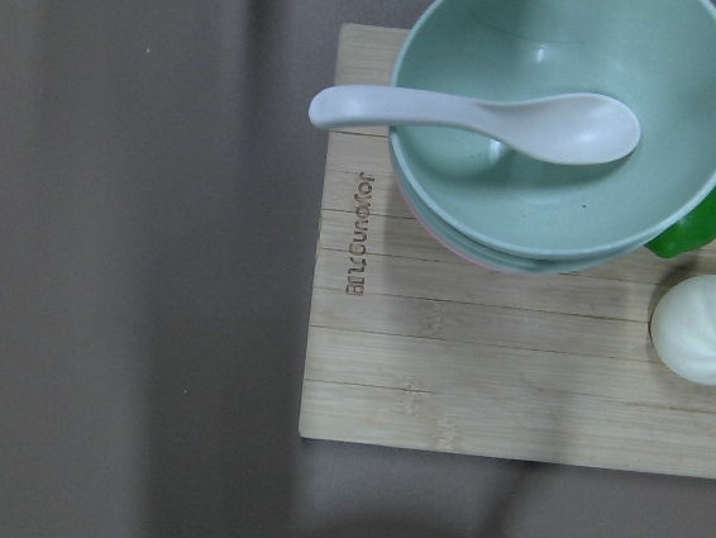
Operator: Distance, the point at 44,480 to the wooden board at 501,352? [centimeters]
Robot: 27.9cm
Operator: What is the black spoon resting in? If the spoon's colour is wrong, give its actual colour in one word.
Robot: White
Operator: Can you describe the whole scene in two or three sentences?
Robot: A light wooden board lies on a dark greyish-brown surface. On it is a stack of bowls with a pale green one on top, and a white spoon rests in that bowl with its handle over the rim. At the right edge, a rounded white object and part of something bright green are partly in view.
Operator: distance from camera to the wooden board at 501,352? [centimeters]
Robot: 33.2cm
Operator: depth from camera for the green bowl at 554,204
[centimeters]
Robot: 27.1cm
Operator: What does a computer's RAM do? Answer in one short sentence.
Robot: It temporarily holds the data and programs the computer is using.
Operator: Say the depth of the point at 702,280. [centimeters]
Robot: 31.0cm
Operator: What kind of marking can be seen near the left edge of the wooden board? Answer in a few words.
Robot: Dark engraved lettering
